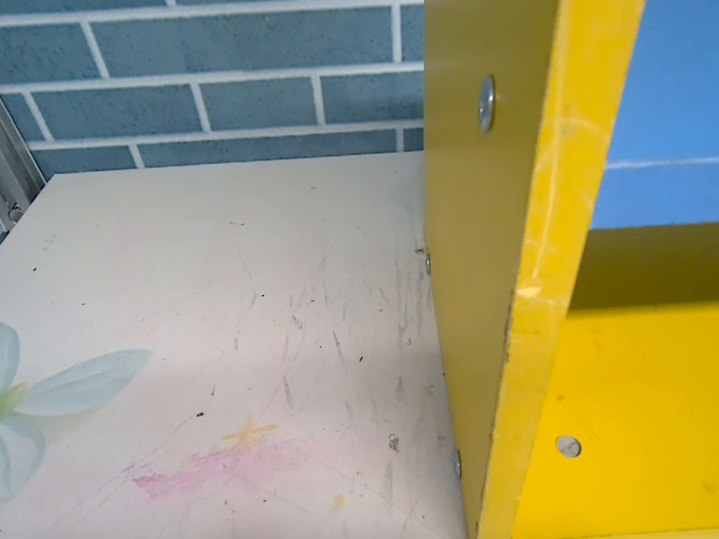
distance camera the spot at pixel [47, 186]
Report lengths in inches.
17 in
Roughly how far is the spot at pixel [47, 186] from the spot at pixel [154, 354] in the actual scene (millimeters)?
216 mm
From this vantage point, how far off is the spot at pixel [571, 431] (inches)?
8 in
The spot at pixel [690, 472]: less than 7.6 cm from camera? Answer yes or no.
no
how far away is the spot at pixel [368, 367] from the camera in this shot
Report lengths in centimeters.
26 cm
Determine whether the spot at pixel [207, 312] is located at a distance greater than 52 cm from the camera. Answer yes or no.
no
